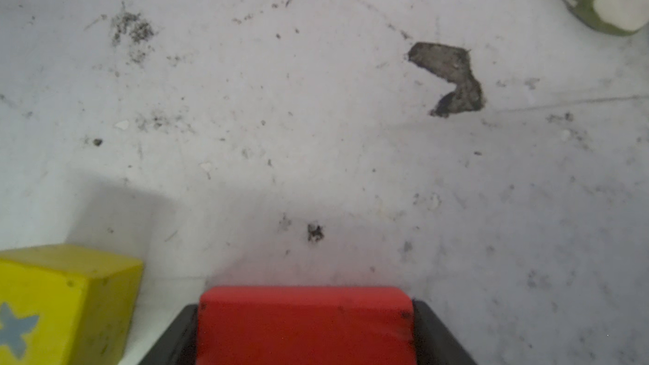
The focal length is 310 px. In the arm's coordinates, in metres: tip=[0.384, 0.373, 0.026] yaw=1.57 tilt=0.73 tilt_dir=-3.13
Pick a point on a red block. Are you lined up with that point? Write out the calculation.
Red block: at (305, 352)
Going straight down, the gripper lands at: (298, 318)
Offset right in the picture ≈ 0.003 m
Offset up in the picture ≈ -0.005 m
Picture right, in the arm's axes = (cos(yaw), sin(yaw)) = (cos(1.57), sin(1.57)) = (0.001, 1.000)
Picture up, in the arm's axes = (-sin(yaw), cos(yaw)) = (-1.000, 0.001)
Move = offset right · picture right + offset up · picture up = 0.003 · (0.001, 1.000) + (-0.005) · (-1.000, 0.001) = (0.005, 0.003) m
Goal = tip + move = (0.384, 0.373) + (0.005, 0.003) = (0.389, 0.376) m
Distance to move = √(0.005² + 0.003²) = 0.006 m
Lined up (within 0.02 m)? 0.006 < 0.02, so yes
